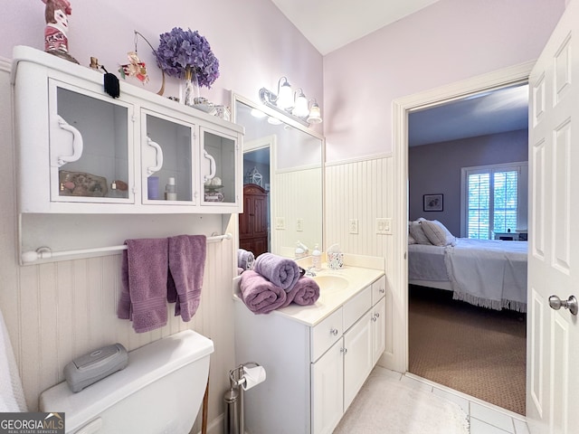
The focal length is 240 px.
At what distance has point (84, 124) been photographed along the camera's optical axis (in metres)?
0.73

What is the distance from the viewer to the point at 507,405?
1.52 metres

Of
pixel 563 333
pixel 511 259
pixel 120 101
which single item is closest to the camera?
pixel 120 101

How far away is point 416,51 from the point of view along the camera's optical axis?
1.73 meters

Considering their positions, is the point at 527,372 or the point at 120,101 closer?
the point at 120,101

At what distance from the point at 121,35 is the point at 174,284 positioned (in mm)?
1000

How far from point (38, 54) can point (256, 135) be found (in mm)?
1028

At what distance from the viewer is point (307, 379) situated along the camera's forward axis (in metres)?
1.06

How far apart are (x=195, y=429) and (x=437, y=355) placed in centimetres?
192

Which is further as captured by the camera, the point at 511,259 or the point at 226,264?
the point at 511,259

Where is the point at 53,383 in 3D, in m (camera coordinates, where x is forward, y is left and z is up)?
(0.80, 0.78, -0.55)

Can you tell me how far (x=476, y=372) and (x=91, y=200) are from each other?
2.59 m

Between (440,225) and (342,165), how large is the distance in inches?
86.4

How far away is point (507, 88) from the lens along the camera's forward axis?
1.48 meters

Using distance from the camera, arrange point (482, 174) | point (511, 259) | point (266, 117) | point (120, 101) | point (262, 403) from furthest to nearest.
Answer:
point (482, 174) → point (511, 259) → point (266, 117) → point (262, 403) → point (120, 101)

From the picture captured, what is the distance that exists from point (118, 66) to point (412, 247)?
11.2 feet

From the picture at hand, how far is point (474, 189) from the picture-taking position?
16.0 ft

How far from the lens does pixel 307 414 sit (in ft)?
3.51

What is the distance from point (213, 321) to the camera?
4.14 feet

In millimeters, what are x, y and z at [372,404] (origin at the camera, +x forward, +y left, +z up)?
(1550, -528, -1198)

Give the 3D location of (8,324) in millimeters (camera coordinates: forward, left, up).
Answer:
(719, 832, -317)

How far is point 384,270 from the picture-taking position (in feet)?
6.12

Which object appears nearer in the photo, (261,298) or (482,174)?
(261,298)
